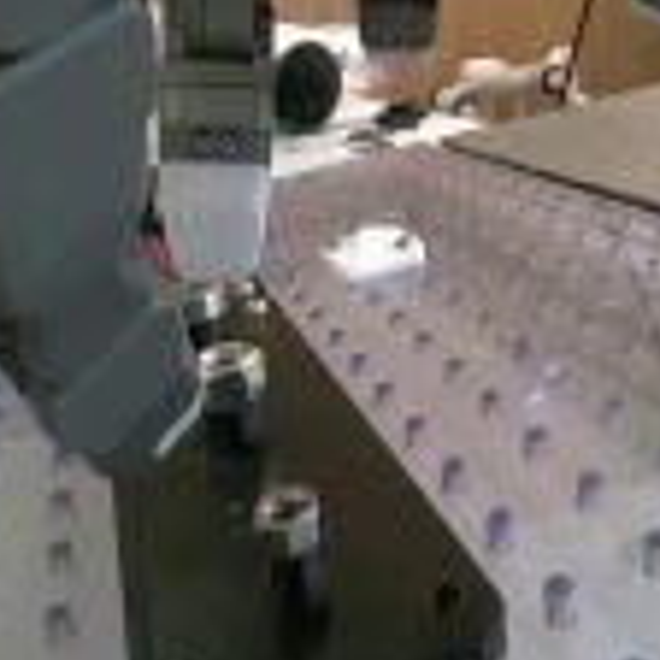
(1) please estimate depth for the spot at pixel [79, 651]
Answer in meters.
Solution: Approximately 0.178 meters.
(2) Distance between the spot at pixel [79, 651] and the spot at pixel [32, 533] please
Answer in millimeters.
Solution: I get 52 millimeters.
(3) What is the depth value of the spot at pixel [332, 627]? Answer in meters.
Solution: 0.157 meters or so.
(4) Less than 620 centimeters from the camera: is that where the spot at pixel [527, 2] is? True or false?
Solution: true
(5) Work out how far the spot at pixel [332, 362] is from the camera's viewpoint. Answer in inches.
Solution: It's 11.1 inches away.
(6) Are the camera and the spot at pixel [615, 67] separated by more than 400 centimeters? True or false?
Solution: false
